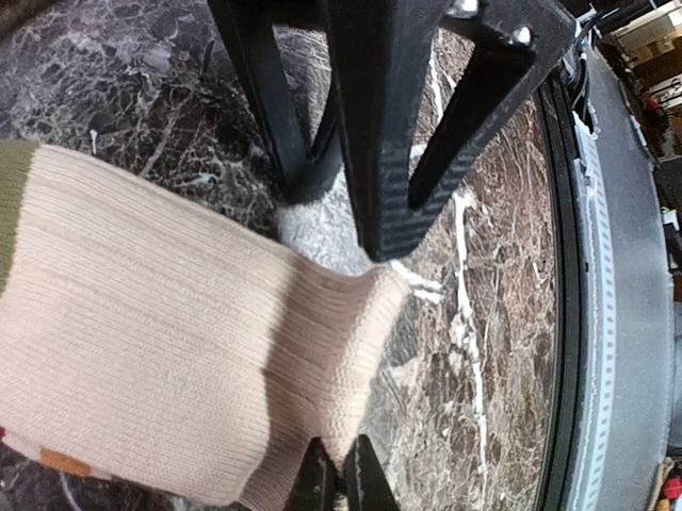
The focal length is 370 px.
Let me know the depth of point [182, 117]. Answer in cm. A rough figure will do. 11
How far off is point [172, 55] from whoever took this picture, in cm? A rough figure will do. 11
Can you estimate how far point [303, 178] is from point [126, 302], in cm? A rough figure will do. 7
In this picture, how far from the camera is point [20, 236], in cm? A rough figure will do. 7
